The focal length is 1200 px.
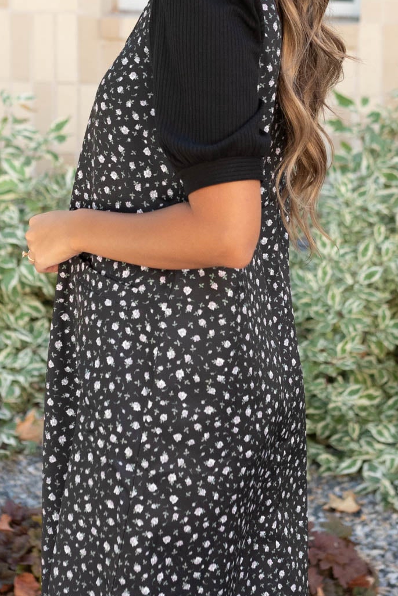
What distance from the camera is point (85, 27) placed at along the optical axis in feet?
17.1

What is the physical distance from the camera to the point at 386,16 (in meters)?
4.89

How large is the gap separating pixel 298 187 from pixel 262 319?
0.25 m

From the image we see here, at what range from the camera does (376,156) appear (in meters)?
4.56

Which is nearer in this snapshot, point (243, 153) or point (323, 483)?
point (243, 153)

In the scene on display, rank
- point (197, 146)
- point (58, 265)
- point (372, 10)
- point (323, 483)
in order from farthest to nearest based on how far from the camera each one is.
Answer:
point (372, 10), point (323, 483), point (58, 265), point (197, 146)

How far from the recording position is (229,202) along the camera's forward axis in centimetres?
150

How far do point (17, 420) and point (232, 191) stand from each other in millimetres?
2833

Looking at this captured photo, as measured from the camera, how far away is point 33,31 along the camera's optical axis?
5.27 metres

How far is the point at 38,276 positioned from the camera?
13.8 ft

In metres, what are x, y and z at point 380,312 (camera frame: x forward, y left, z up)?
(4.08, -0.62, -0.05)

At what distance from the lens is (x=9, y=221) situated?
430 centimetres

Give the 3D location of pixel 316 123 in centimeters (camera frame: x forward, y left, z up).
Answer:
(174, -17, 26)

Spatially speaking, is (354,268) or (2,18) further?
(2,18)

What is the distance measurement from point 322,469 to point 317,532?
2.12ft

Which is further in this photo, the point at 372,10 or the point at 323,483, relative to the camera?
the point at 372,10

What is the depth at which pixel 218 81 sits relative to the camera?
4.78 feet

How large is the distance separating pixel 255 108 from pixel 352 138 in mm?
3545

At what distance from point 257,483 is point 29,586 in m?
1.63

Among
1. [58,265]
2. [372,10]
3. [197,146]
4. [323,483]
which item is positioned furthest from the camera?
[372,10]

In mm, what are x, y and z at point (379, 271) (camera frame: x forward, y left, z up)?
(4057, -610, 90)

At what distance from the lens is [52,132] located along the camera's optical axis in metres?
4.61

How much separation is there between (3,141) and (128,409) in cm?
320
